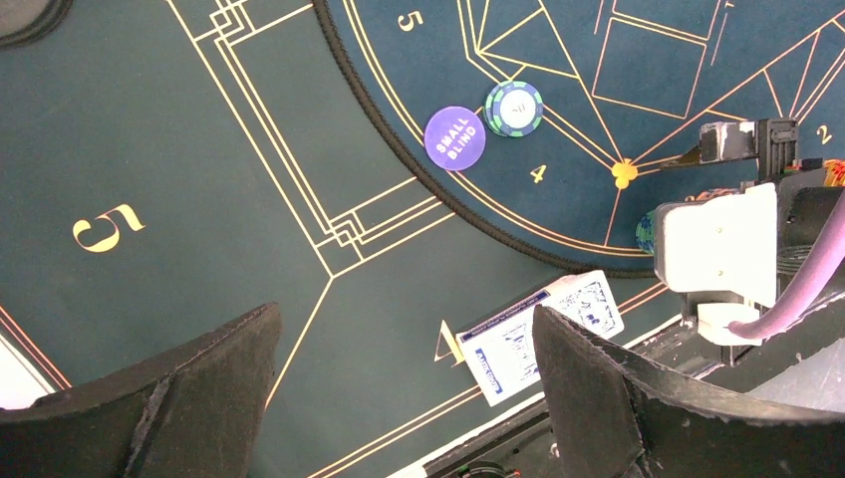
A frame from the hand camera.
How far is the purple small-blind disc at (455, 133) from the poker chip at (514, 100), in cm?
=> Around 5.0 centimeters.
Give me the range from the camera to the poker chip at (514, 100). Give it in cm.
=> 31.7 centimeters or so.
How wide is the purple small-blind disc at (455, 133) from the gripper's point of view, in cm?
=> roughly 4.7 centimeters
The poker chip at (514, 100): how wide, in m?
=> roughly 0.043 meters
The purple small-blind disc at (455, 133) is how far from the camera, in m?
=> Around 0.322 meters.
